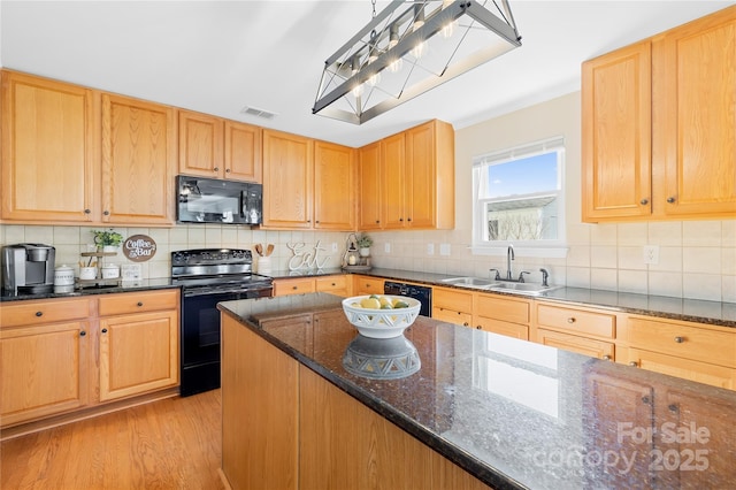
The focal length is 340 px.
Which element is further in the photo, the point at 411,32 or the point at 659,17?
the point at 659,17

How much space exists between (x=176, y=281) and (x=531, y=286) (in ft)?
9.31

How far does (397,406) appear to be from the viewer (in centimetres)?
67

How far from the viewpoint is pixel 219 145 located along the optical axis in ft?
10.1

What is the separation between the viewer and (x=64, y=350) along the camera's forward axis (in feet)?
7.32

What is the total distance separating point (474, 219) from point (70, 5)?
118 inches

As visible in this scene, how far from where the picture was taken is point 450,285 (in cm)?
269

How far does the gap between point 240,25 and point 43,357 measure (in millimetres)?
2349

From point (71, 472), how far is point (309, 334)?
5.84ft

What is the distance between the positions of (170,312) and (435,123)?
9.00ft

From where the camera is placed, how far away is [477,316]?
2475mm

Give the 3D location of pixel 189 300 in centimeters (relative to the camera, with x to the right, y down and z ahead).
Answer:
(-139, 43, 265)

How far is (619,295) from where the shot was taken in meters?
2.15

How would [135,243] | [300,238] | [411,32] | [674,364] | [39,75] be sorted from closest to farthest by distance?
[411,32] → [674,364] → [39,75] → [135,243] → [300,238]

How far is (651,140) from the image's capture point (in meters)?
1.88

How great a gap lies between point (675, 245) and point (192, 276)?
142 inches

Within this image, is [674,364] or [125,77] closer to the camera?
[674,364]

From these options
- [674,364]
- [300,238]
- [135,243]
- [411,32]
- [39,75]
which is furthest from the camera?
[300,238]

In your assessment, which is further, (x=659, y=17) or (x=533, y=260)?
(x=533, y=260)

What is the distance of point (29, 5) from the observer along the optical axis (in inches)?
64.1

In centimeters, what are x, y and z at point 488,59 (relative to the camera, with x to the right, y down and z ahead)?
(43, -66, 121)

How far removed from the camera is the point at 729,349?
1.48 meters

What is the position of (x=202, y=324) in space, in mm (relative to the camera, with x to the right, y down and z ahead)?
(-1316, 637, 2723)
